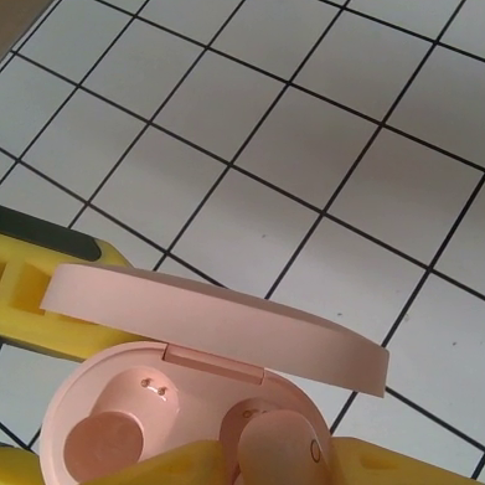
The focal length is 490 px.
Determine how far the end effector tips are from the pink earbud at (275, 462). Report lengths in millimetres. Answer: roughly 4 millimetres
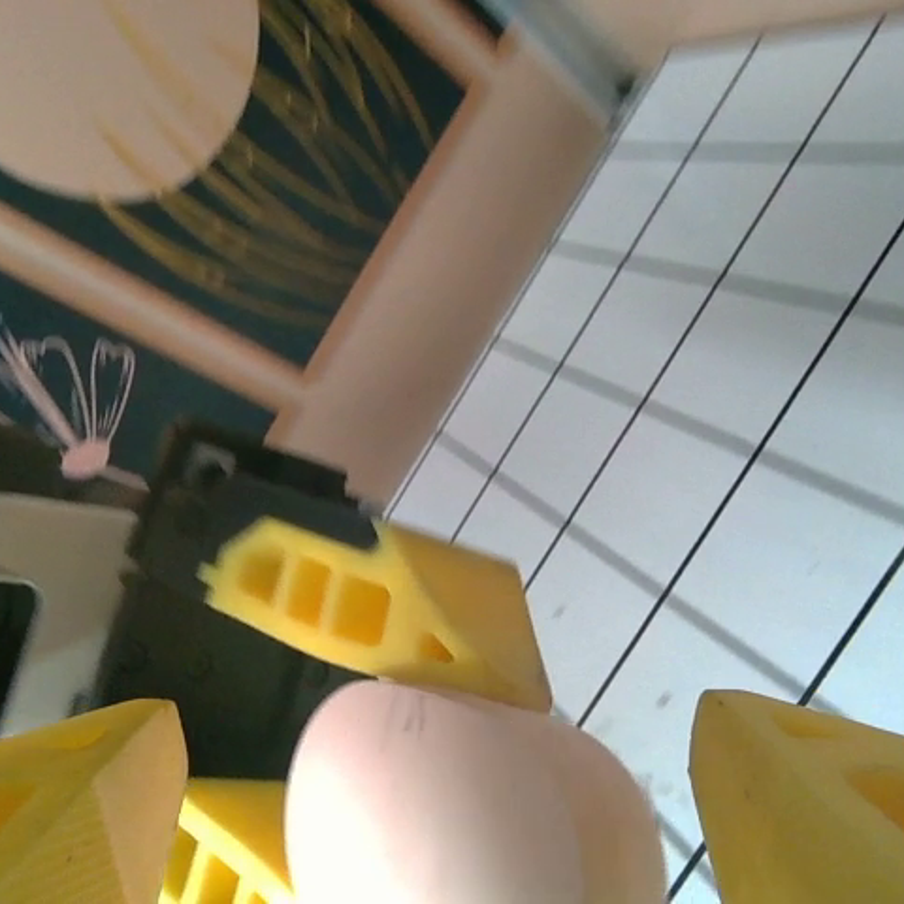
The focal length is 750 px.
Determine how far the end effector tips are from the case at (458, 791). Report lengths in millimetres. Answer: roughly 8 millimetres
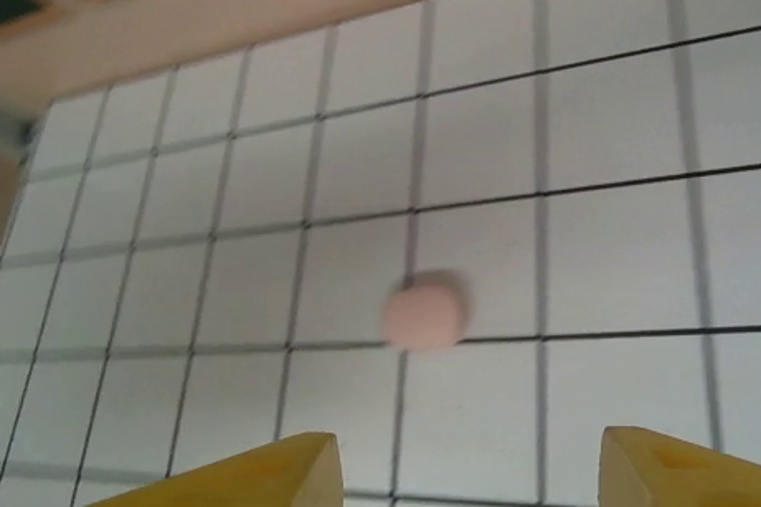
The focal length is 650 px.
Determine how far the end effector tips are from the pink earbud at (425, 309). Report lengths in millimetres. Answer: roughly 343 millimetres
